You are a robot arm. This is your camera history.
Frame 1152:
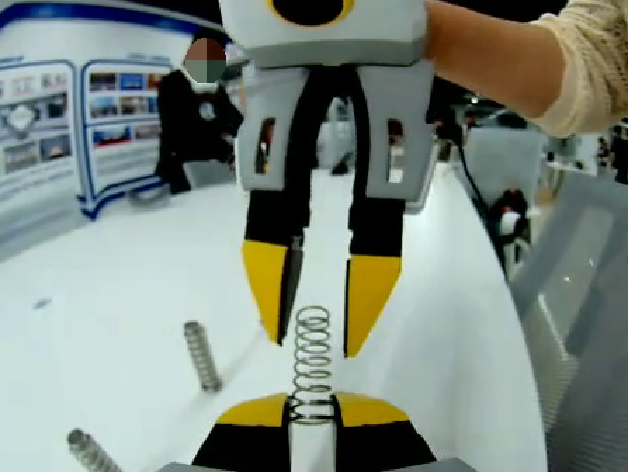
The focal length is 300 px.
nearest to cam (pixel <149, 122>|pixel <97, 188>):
Pixel <97, 188>
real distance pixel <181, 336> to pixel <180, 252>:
26.6 centimetres
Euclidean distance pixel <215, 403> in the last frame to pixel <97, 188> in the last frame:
225.4 centimetres
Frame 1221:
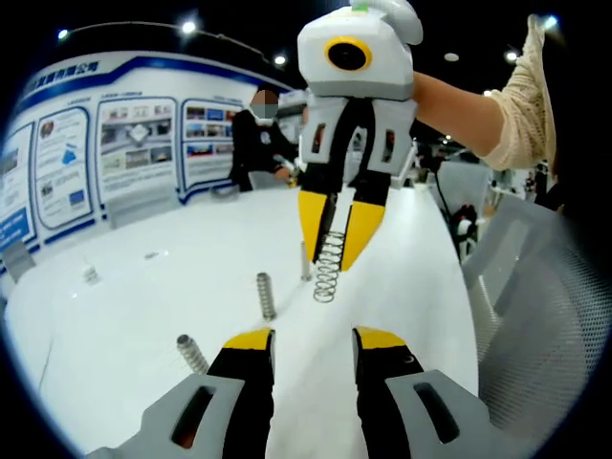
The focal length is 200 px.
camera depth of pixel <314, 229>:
13.2 centimetres
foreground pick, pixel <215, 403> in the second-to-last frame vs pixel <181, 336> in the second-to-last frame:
Pixel <215, 403> in the second-to-last frame
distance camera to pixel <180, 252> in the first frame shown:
48.5 centimetres
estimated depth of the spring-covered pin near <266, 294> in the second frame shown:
20.4 centimetres
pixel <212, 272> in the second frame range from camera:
31.3 centimetres
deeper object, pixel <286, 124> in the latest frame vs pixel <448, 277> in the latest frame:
Pixel <286, 124> in the latest frame
